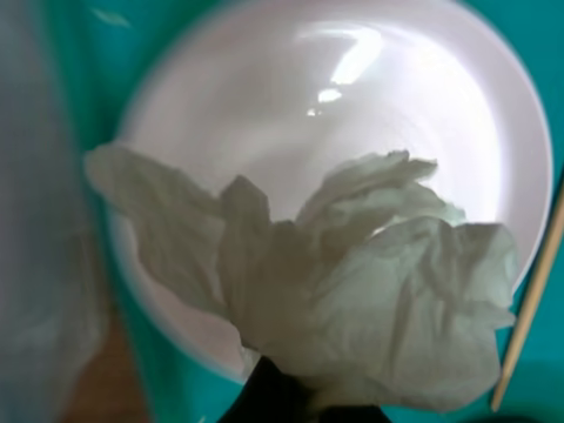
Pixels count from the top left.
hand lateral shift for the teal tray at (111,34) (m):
left 0.076
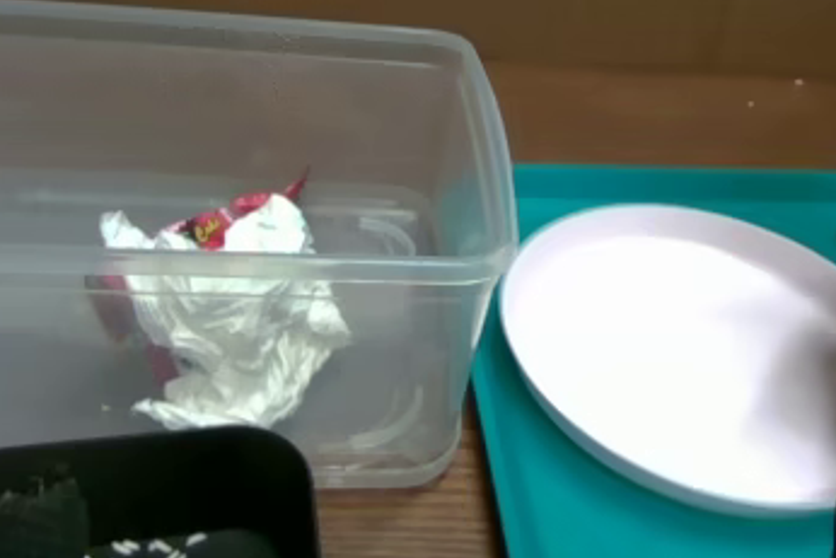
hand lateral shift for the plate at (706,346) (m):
right 0.110
